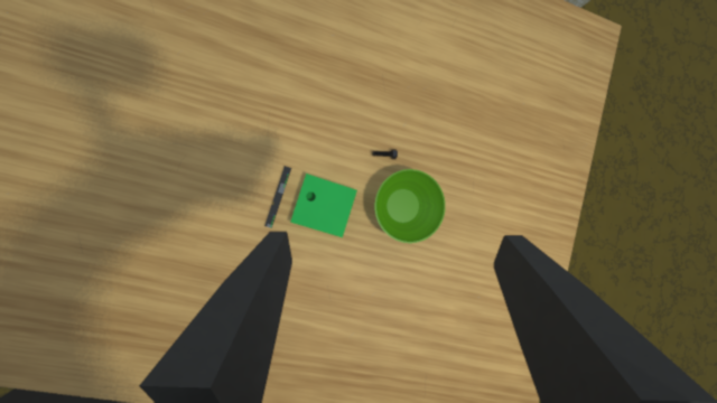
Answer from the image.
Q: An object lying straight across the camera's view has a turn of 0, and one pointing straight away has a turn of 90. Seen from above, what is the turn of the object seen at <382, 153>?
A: 0°
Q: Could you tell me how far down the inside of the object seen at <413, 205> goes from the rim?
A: 0.030m
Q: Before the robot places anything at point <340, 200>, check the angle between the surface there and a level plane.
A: 0°
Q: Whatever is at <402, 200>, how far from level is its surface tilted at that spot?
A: 0°
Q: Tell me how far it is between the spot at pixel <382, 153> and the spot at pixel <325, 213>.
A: 0.110m
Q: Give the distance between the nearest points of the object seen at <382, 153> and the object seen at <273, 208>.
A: 0.107m
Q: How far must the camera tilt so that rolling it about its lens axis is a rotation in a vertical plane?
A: 80°
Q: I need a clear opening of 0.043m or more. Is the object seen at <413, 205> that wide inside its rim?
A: Yes
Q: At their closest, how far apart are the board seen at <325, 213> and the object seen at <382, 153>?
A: 0.051m
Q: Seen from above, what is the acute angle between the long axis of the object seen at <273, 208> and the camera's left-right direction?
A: 72°
